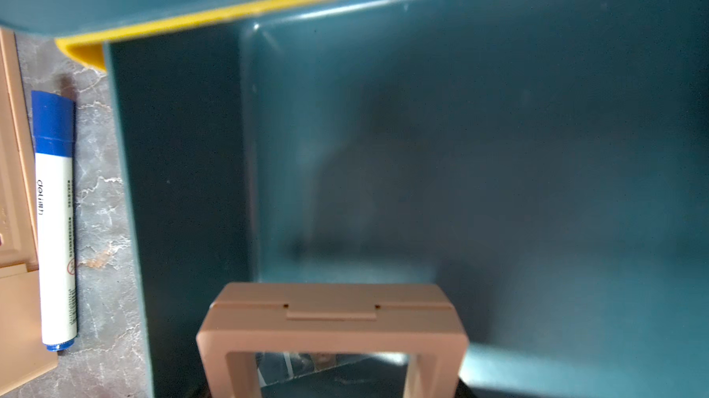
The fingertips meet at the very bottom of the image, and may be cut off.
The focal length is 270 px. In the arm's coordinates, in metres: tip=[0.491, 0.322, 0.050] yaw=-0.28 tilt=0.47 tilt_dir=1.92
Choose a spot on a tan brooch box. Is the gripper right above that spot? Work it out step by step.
Tan brooch box: at (332, 324)
Going straight down, the gripper lands at: (348, 343)
Gap right in the image ≈ 0.008 m (as if seen from straight overhead; perspective puts the point's pixel left of the landing spot)
Gap up in the image ≈ 0.031 m
Image right, in the arm's axes = (cos(yaw), sin(yaw)) = (cos(-0.28), sin(-0.28)) = (0.961, -0.276)
Image up, in the arm's axes = (-sin(yaw), cos(yaw)) = (0.276, 0.961)
Move = gap right · image right + gap up · image up = 0.008 · (0.961, -0.276) + 0.031 · (0.276, 0.961) = (0.016, 0.028) m
Goal = tip + move = (0.491, 0.322) + (0.016, 0.028) = (0.507, 0.350) m
Length of the move = √(0.016² + 0.028²) = 0.032 m
Lined up (within 0.02 m)? 0.032 ≥ 0.02, so no
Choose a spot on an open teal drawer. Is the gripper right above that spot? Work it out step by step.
Open teal drawer: at (488, 164)
Going straight down, the gripper lands at: (348, 343)
Gap right in the image ≈ 0.053 m
Gap up in the image ≈ 0.073 m
Image right, in the arm's axes = (cos(yaw), sin(yaw)) = (cos(-0.28), sin(-0.28)) = (0.961, -0.276)
Image up, in the arm's axes = (-sin(yaw), cos(yaw)) = (0.276, 0.961)
Move = gap right · image right + gap up · image up = 0.053 · (0.961, -0.276) + 0.073 · (0.276, 0.961) = (0.071, 0.056) m
Goal = tip + move = (0.491, 0.322) + (0.071, 0.056) = (0.562, 0.378) m
Length of the move = √(0.071² + 0.056²) = 0.090 m
Lined up (within 0.02 m)? 0.090 ≥ 0.02, so no
